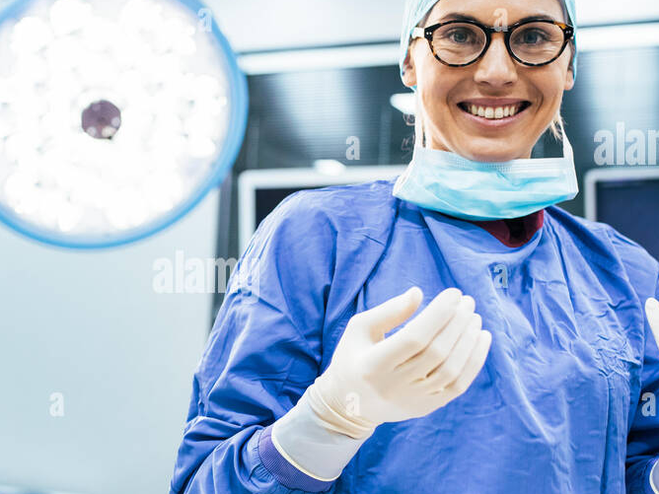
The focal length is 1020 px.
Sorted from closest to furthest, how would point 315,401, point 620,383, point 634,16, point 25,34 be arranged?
point 315,401 < point 620,383 < point 25,34 < point 634,16

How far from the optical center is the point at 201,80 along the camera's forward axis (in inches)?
59.1

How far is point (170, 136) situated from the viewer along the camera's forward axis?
1506 millimetres

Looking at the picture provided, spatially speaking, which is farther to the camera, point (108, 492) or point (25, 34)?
point (108, 492)

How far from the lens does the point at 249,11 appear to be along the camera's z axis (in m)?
3.76

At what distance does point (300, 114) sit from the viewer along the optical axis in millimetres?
3718

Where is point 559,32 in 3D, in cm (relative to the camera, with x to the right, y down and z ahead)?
(22, -21, 104)

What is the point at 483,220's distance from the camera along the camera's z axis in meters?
1.07

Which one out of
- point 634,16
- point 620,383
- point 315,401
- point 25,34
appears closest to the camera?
point 315,401

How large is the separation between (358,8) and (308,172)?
75 cm

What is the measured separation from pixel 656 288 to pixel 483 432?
328 mm

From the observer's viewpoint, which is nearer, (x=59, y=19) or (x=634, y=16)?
(x=59, y=19)

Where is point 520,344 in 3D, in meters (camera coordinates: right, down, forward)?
(0.18, 0.09, 0.98)

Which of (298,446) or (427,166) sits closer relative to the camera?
(298,446)

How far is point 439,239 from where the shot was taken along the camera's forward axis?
3.37 feet

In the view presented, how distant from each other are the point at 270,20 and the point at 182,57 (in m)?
2.32

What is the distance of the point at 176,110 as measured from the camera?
4.91 feet

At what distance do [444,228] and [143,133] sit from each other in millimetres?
606

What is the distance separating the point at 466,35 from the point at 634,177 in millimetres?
1961

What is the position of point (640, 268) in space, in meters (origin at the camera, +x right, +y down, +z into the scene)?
(0.33, 0.03, 1.15)

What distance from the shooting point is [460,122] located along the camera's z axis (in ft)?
3.42

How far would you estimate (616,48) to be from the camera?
10.7 ft

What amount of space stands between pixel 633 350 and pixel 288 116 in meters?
2.77
